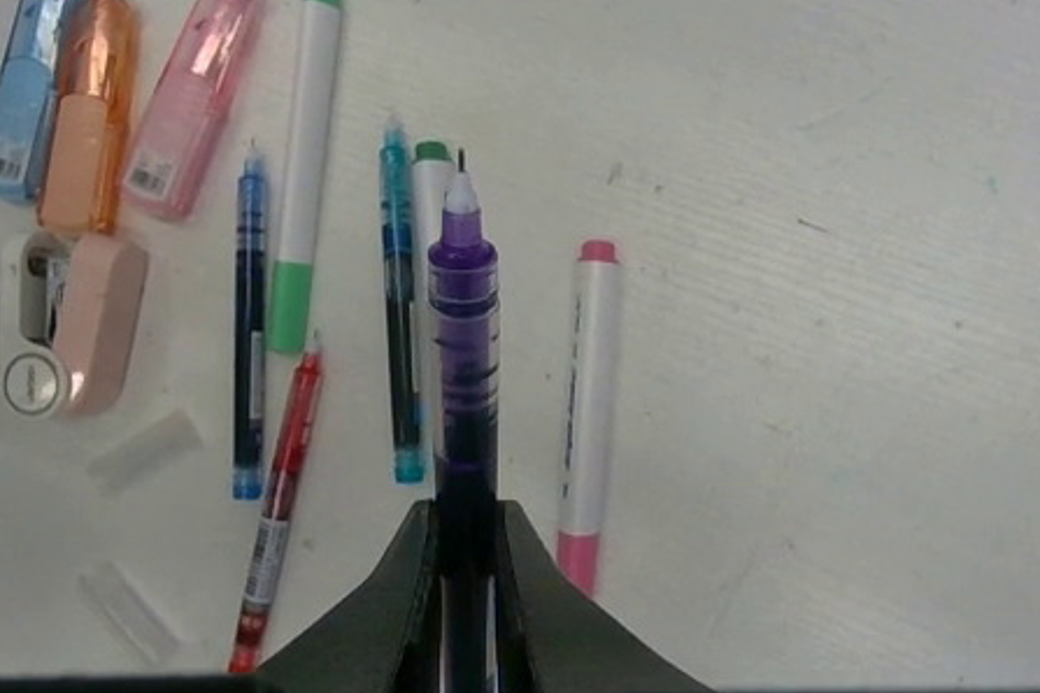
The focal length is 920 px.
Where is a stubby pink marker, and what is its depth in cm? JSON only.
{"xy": [173, 143], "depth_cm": 30.7}
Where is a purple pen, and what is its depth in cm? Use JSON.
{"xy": [464, 259], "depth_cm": 11.8}
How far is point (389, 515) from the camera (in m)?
0.31
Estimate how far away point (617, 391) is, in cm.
29.4
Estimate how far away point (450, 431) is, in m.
0.13
